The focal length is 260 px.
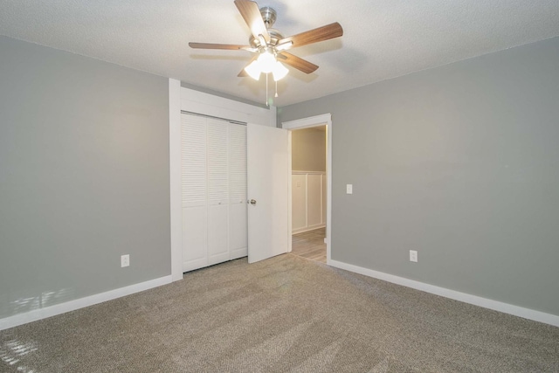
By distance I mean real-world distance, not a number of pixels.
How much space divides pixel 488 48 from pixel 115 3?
3.00 meters

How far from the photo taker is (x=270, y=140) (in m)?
3.87

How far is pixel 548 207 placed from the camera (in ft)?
7.05

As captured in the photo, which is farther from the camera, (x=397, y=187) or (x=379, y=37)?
(x=397, y=187)

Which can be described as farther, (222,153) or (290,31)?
(222,153)

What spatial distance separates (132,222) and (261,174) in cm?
174

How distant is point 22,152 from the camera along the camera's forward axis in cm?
214

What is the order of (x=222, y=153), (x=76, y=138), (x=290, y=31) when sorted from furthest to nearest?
(x=222, y=153) > (x=76, y=138) > (x=290, y=31)

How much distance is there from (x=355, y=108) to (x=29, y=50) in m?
3.26

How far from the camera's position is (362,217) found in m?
3.26

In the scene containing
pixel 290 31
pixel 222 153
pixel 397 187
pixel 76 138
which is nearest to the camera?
pixel 290 31

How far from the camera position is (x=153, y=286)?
2.86 m

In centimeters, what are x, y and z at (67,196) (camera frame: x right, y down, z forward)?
(-191, 9, 234)

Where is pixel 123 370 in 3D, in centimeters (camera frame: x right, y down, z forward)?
(-98, 115, 162)

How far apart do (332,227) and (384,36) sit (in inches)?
90.6

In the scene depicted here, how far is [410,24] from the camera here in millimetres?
1935

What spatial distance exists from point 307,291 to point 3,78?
3.25 meters

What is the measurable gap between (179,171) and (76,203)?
1.01 metres

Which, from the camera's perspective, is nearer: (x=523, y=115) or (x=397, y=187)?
(x=523, y=115)

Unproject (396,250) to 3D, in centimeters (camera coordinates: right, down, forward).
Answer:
(135, 73, 299)

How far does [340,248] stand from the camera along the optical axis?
11.4 ft

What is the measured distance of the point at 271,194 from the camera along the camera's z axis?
12.7 ft

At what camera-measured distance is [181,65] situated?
262cm
